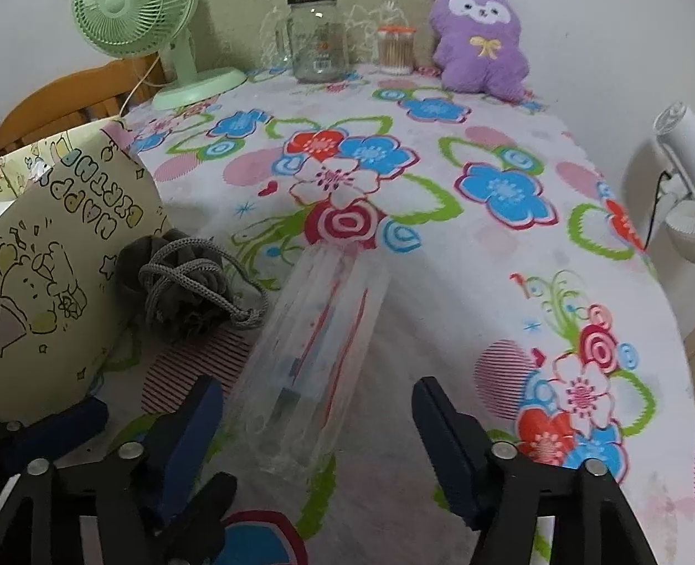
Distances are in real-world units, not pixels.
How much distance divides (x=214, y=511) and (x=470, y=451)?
0.271 feet

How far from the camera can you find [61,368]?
0.371ft

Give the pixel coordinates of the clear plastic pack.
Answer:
(319, 353)

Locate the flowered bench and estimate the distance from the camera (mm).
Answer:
[467, 275], 178 mm

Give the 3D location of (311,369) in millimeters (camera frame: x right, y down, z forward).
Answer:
(-15, 38, 145)

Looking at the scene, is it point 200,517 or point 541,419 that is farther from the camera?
point 541,419

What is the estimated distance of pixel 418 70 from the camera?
18.96 inches

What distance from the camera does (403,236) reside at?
19.9 centimetres

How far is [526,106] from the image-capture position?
1.238 feet

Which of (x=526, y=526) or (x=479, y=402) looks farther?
(x=479, y=402)

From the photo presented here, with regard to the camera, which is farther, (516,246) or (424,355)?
(516,246)

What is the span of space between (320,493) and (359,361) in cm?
5.9

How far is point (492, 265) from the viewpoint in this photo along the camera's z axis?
0.18 m

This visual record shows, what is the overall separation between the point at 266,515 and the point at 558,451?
122 millimetres

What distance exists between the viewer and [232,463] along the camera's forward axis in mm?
117

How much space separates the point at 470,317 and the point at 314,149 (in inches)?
7.95

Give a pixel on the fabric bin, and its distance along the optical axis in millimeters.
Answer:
(26, 303), 93 millimeters

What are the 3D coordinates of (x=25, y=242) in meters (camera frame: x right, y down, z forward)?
(-0.127, -0.018, 0.089)

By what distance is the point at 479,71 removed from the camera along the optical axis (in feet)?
1.21

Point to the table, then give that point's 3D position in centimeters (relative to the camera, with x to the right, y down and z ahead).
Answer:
[430, 497], at (3.3, 7.9, 10.7)

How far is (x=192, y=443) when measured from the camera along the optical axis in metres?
0.08
